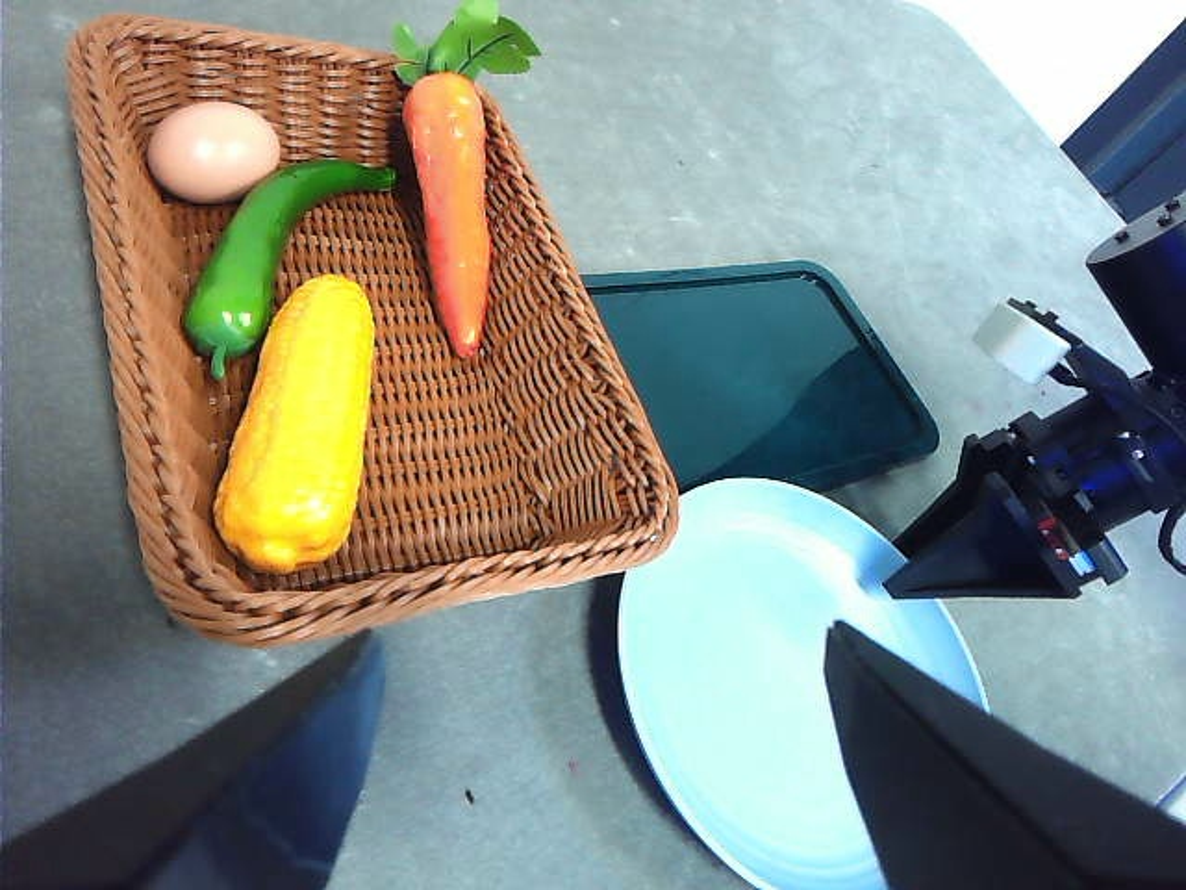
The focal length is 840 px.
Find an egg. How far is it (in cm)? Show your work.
Position in the image: (210, 149)
Endpoints: (214, 102), (214, 203)
Size in pixels = 203 - 102 = 101 px
True size ≈ 4.3 cm
Distance = focal length · true size / size in pixels = 840 · 4.3 / 101 = 35.8 cm
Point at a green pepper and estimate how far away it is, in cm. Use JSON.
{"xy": [252, 258], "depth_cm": 35.6}
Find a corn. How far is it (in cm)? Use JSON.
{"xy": [297, 425], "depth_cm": 30.5}
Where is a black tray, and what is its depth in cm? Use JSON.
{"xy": [758, 371], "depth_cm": 52.1}
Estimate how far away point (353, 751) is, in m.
0.11
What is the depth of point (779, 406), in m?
0.51
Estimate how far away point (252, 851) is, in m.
0.09
